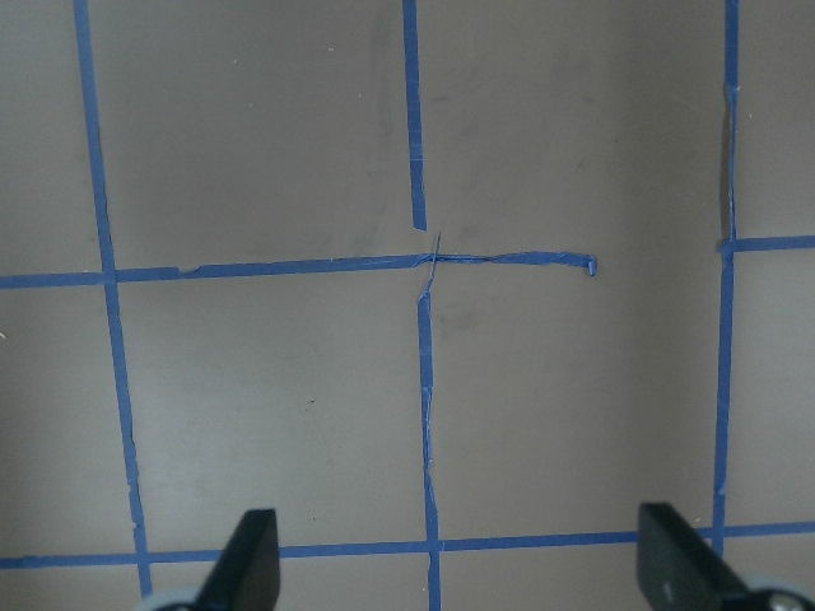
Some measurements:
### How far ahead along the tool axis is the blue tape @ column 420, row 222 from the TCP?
12.1 in more.

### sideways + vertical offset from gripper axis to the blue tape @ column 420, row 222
It's 0.3 in left and 3.6 in up in the gripper's frame.

